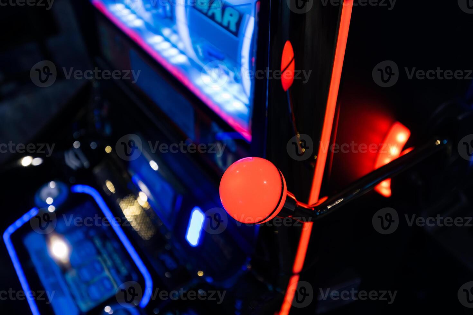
Q: wondering how long the small blue light bar is
Answer in cm. No need to be exact.
A: My estimate is 5 centimetres.
Q: I'd like to know the width of the glossy red sphere. Answer in cm. No need to be exact.
A: Best guess: 6 centimetres.
Q: Depth to the small blue light bar, please. Answer in cm. No need to be exact.
A: Around 75 centimetres.
